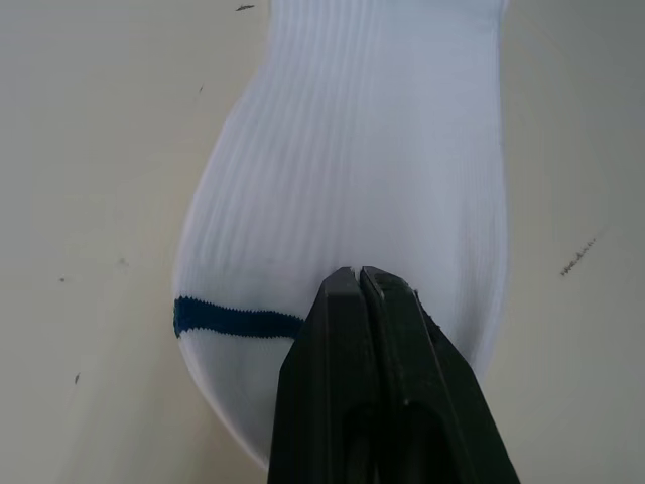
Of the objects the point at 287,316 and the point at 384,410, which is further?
the point at 287,316

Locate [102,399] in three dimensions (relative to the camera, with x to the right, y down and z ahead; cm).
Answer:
(-4.9, 3.5, 8.7)

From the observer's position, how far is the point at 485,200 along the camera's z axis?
4.22 inches

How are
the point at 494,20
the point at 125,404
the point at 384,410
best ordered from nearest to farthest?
the point at 384,410, the point at 125,404, the point at 494,20

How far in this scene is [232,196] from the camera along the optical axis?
101 mm

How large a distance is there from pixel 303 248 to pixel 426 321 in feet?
0.129

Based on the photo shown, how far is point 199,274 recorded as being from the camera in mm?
91

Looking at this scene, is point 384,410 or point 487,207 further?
point 487,207

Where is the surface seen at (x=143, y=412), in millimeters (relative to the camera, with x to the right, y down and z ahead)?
(-38, 37, 83)

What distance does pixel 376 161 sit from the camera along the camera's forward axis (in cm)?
11.2

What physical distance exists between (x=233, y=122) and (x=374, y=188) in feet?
0.147

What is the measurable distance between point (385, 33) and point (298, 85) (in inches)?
1.47

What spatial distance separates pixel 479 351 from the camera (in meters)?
0.091

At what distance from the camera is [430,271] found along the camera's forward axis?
0.330 ft

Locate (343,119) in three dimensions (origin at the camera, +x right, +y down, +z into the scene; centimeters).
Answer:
(0.6, -3.6, 11.7)

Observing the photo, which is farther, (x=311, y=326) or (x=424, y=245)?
(x=424, y=245)

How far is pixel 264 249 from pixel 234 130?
3.9 centimetres

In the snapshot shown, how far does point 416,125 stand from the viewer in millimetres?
118

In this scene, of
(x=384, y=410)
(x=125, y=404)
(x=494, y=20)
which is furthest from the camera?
(x=494, y=20)

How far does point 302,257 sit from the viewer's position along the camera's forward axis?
0.322 feet

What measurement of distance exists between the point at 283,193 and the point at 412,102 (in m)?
0.051

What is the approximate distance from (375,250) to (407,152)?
3.2 cm

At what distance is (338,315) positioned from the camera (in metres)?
0.069
